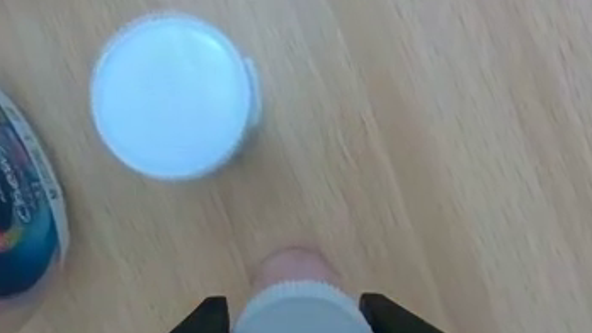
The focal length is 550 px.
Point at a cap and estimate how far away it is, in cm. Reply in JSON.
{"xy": [174, 94], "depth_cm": 8.7}
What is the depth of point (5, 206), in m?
0.116
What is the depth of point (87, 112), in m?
0.152
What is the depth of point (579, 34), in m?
0.140
